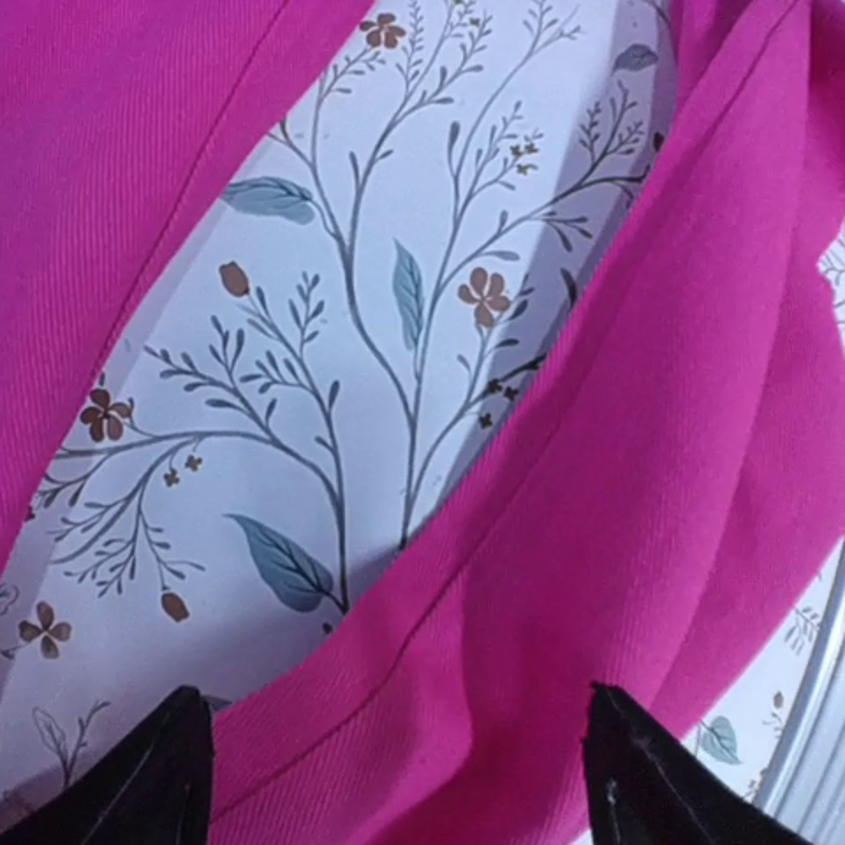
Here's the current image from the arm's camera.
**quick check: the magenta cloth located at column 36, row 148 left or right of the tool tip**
left

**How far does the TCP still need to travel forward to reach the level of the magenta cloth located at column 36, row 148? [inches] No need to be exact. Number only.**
3

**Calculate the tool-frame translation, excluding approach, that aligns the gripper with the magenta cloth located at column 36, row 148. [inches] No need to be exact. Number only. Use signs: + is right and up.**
-3, 4

